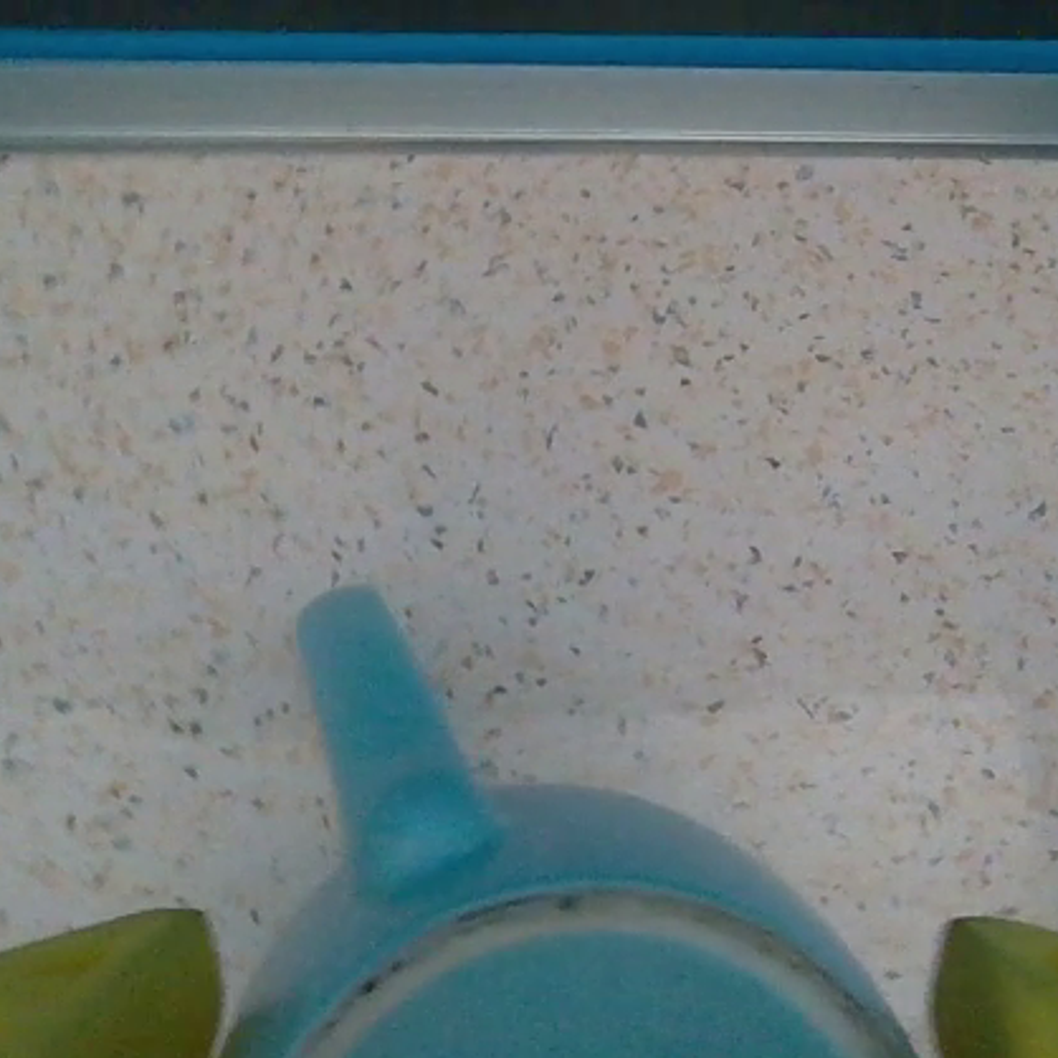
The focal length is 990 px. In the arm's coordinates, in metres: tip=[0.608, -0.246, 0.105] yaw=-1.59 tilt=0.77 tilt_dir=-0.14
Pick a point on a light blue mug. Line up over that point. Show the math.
Light blue mug: pixel (550, 1001)
Going straight down, the gripper lands at: (572, 968)
Gap right in the picture ≈ -0.004 m
Gap up in the picture ≈ 0.000 m
Picture right, in the arm's axes = (cos(yaw), sin(yaw)) = (cos(-1.59), sin(-1.59)) = (-0.019, -1.000)
Picture up, in the arm's axes = (-sin(yaw), cos(yaw)) = (1.000, -0.019)
Move = gap right × picture right + gap up × picture up = -0.004 × (-0.019, -1.000) + 0.000 × (1.000, -0.019) = (0.000, 0.004) m
Goal = tip + move = (0.608, -0.246) + (0.000, 0.004) = (0.608, -0.242) m
Length of the move = √(0.000² + 0.004²) = 0.004 m
Lined up before moving (within 0.02 m)? 0.004 < 0.02, so yes
